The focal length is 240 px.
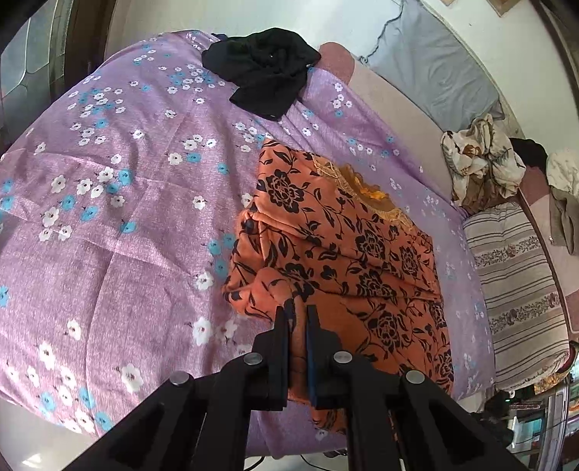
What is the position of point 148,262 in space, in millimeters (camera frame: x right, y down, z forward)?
(-148, 26, 216)

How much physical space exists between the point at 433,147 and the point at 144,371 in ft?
3.084

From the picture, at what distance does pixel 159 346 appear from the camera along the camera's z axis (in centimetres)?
17.9

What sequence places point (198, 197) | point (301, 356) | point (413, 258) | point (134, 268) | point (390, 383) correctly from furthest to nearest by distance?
point (413, 258)
point (198, 197)
point (134, 268)
point (301, 356)
point (390, 383)

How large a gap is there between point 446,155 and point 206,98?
792 millimetres

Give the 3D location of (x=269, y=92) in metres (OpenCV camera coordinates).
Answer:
(-0.046, -0.336, 0.479)

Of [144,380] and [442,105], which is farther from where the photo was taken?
[442,105]

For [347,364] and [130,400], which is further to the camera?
[130,400]

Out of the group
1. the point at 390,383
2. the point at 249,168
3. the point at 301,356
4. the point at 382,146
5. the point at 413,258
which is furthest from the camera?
the point at 382,146

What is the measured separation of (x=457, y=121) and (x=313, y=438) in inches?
42.46

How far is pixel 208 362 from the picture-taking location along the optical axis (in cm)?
19.4

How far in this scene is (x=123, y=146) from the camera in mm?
268

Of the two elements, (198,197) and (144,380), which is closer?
(144,380)

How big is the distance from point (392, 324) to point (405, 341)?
46mm

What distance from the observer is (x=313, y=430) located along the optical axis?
20.2 centimetres

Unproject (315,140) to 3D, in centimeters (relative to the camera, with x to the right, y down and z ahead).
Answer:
(5.9, -21.8, 50.8)

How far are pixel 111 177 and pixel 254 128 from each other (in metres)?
0.285

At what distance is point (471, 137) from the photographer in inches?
26.54

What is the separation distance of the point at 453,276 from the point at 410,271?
280 mm

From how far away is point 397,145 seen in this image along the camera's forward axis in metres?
0.645

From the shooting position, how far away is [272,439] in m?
0.182

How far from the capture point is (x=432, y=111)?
684 millimetres

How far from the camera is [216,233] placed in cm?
27.0
